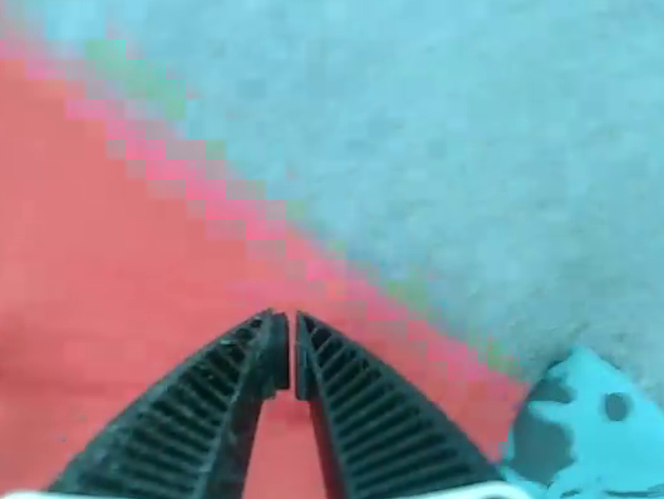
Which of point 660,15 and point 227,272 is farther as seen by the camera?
point 660,15

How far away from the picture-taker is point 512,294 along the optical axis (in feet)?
0.658

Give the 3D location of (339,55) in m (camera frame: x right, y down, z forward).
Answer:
(0.002, -0.061, 0.181)

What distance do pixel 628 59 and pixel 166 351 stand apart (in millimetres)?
187

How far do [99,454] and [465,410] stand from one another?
141 mm

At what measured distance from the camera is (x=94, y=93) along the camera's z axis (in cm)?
16.6

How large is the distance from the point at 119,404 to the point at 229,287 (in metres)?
0.048

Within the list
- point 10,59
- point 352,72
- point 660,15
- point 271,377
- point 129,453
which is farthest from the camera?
point 660,15

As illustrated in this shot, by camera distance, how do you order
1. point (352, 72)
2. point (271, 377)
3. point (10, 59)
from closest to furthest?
point (271, 377)
point (10, 59)
point (352, 72)

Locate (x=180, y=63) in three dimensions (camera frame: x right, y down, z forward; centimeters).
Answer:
(-4.5, -5.6, 17.0)

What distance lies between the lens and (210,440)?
94mm

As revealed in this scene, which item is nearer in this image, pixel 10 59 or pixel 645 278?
pixel 10 59

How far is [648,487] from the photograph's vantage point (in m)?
0.197

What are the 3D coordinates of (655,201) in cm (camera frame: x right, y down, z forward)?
(11.8, -1.7, 21.1)

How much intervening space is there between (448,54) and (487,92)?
1.8 centimetres

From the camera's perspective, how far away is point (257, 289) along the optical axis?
18.0cm

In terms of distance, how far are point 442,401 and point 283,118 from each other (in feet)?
0.357

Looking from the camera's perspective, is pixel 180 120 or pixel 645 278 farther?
pixel 645 278

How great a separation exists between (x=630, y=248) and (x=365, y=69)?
11.6 centimetres

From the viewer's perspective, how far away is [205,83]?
17.3 cm

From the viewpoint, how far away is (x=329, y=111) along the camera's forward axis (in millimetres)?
182

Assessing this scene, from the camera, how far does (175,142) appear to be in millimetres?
172

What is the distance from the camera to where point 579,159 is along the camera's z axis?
20.3 cm
